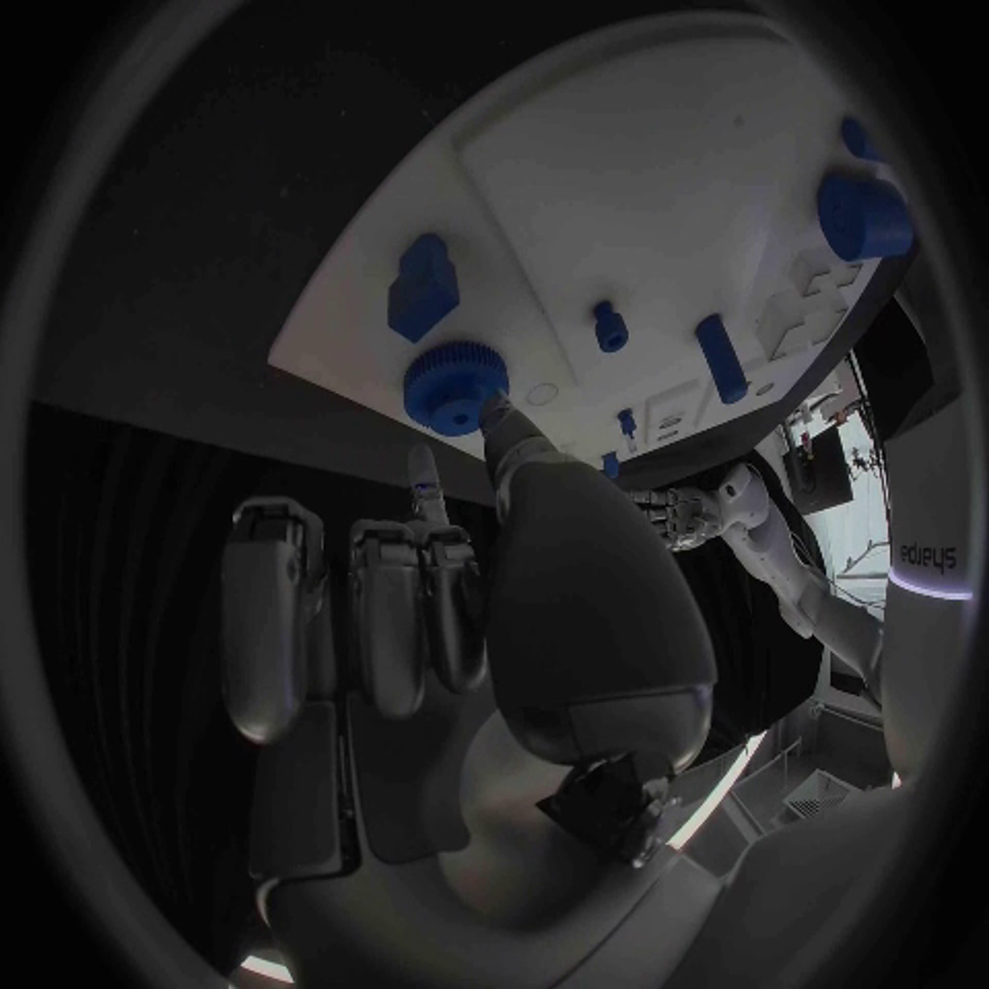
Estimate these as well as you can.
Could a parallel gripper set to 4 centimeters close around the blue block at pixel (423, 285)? Yes
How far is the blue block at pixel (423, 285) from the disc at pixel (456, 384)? 6.2 centimeters
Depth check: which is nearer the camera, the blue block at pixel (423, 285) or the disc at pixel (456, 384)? The blue block
